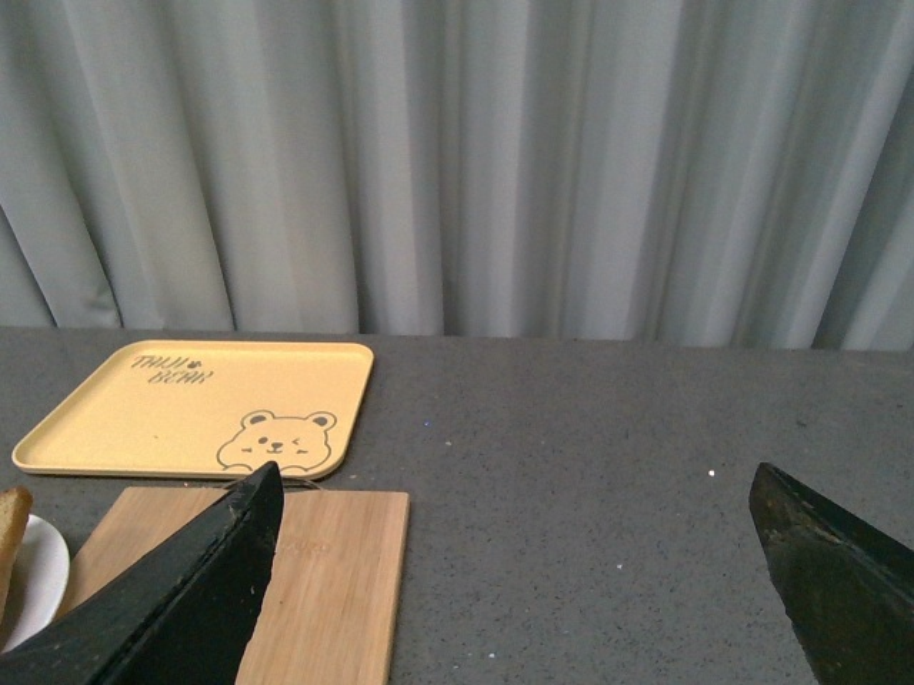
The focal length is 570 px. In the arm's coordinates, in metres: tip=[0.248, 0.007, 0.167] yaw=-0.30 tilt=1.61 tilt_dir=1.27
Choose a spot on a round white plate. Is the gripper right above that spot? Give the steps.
Round white plate: pixel (43, 560)
Where the gripper would land: below the picture
Offset right in the picture ≈ -0.308 m
Offset up in the picture ≈ 0.204 m
Picture right, in the arm's axes = (cos(yaw), sin(yaw)) = (cos(-0.30), sin(-0.30)) = (0.955, -0.296)
Picture up, in the arm's axes = (-sin(yaw), cos(yaw)) = (0.296, 0.955)
Move = offset right · picture right + offset up · picture up = -0.308 · (0.955, -0.296) + 0.204 · (0.296, 0.955) = (-0.234, 0.286) m
Target = tip + move = (0.248, 0.007) + (-0.234, 0.286) = (0.014, 0.293) m
Length of the move = √((-0.234)² + 0.286²) = 0.370 m
Lined up (within 0.02 m)? 0.370 ≥ 0.02, so no
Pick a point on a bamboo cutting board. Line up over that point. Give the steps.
Bamboo cutting board: pixel (329, 614)
Where the gripper would land: below the picture
Offset right in the picture ≈ -0.099 m
Offset up in the picture ≈ 0.166 m
Picture right, in the arm's axes = (cos(yaw), sin(yaw)) = (cos(-0.30), sin(-0.30)) = (0.955, -0.296)
Picture up, in the arm's axes = (-sin(yaw), cos(yaw)) = (0.296, 0.955)
Move = offset right · picture right + offset up · picture up = -0.099 · (0.955, -0.296) + 0.166 · (0.296, 0.955) = (-0.045, 0.188) m
Target = tip + move = (0.248, 0.007) + (-0.045, 0.188) = (0.203, 0.195) m
Length of the move = √((-0.045)² + 0.188²) = 0.193 m
Lined up to begin with (within 0.02 m)? 0.193 ≥ 0.02, so no
